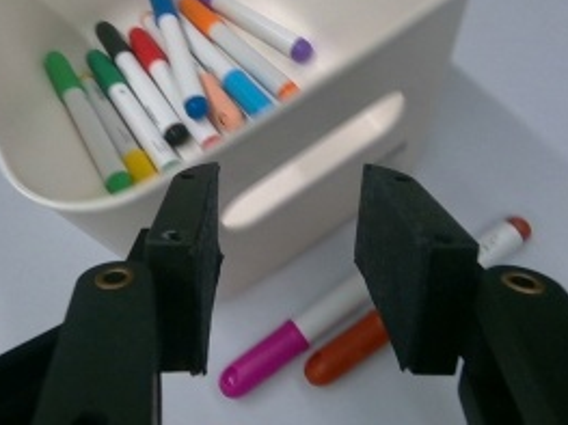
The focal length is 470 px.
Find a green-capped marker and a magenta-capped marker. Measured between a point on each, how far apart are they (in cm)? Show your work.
Green-capped marker: at (104, 158), depth ≈ 28.7 cm
Magenta-capped marker: at (273, 352), depth ≈ 22.9 cm
Gap in the image plane ≈ 13.8 cm
Depth gap = 28.7 - 22.9 = 5.8 cm
Straight-line distance = √(gap in the image plane² + depth gap²) = √(13.8² + 5.8²) = 15.0 cm
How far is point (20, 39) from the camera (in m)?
0.303
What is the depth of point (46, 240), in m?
0.298
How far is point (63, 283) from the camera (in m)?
0.282
